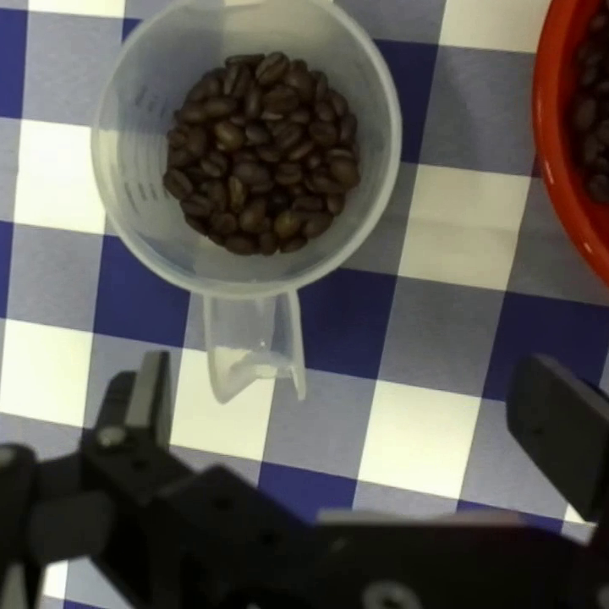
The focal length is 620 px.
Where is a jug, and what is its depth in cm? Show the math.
Pixel: (203, 30)
Edges: (102, 201), (387, 201)
Size in the image = 387 - 102 = 285 px
Physical size: about 7.9 cm
Depth = focal length * physical size / size in the image = 620 * 7.9 / 285 = 17.2 cm
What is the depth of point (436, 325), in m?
0.24
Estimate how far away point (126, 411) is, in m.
0.13
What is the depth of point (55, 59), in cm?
25.4
